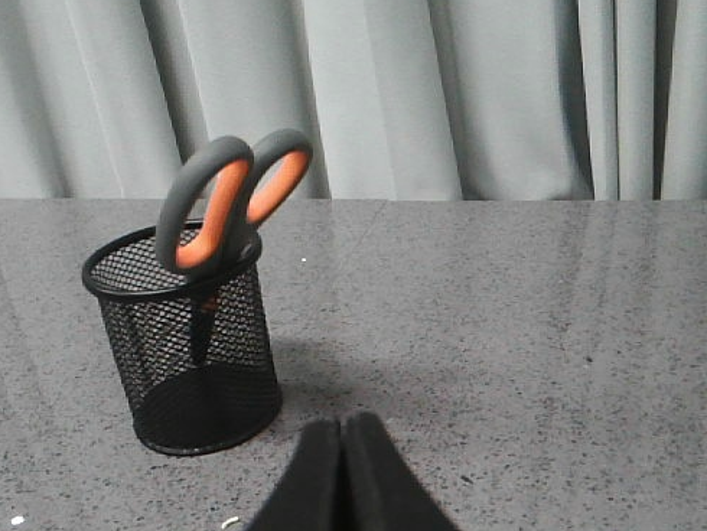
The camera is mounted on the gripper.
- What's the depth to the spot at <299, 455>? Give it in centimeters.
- 9.7 centimeters
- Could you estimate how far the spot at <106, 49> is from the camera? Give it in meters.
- 0.678 meters
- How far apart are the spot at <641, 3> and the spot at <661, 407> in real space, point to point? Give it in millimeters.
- 342 millimeters
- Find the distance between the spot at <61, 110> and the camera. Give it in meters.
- 0.766 meters
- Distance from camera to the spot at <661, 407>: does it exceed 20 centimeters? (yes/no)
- Yes
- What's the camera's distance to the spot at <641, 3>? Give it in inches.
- 21.8 inches
